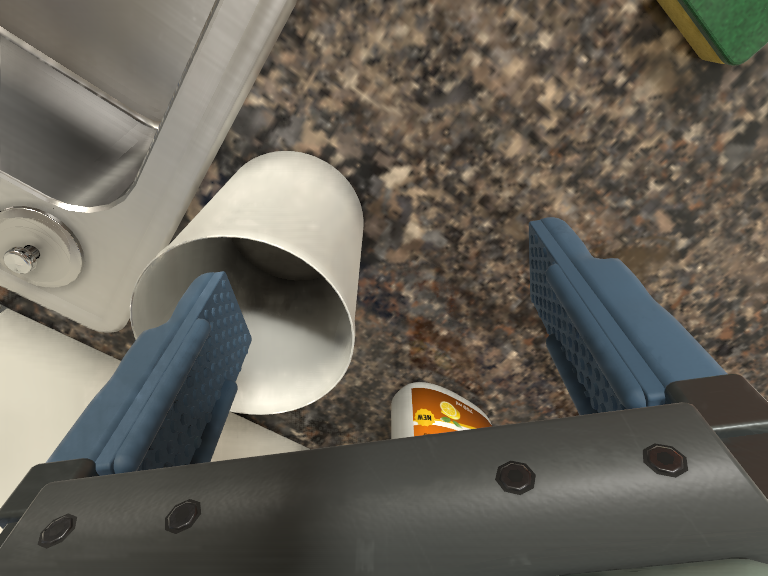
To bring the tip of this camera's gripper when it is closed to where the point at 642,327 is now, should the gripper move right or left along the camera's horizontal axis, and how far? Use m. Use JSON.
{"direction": "right", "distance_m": 0.051}

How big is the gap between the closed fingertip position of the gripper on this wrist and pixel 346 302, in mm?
72

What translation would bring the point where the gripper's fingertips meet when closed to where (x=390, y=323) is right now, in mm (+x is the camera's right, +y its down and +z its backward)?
(7, 31, -247)

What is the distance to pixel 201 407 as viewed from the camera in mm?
122

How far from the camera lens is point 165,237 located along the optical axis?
357 millimetres

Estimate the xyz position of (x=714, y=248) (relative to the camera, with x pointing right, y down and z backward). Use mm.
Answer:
(253, -30, -361)

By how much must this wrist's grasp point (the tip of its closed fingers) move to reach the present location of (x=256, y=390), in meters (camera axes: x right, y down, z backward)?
(-0.072, 0.060, -0.118)

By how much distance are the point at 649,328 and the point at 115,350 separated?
43.9 centimetres

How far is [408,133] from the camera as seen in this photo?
31.9 centimetres

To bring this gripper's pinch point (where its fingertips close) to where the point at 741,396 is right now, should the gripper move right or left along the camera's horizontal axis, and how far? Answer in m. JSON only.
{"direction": "right", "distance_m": 0.056}

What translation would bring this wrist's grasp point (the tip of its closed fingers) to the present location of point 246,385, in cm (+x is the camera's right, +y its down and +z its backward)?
(-7.9, 5.8, -12.0)

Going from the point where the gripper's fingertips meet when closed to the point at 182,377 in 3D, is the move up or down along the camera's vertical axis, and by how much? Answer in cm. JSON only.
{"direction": "down", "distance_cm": 2.2}

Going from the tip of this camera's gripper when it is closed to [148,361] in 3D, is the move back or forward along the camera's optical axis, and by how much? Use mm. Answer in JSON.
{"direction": "back", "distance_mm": 42}

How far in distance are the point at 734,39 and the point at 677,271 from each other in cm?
17.1

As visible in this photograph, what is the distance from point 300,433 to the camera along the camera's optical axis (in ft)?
1.547

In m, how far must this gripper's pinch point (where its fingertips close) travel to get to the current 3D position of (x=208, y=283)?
0.053

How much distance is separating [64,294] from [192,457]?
0.347m

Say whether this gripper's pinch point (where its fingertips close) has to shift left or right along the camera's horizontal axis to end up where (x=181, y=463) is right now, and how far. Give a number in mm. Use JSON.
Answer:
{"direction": "left", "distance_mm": 45}

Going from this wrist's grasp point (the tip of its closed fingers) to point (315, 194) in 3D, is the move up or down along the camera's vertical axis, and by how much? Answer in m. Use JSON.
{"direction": "up", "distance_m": 0.053}

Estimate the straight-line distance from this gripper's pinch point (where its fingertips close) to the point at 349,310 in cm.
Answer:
7.4
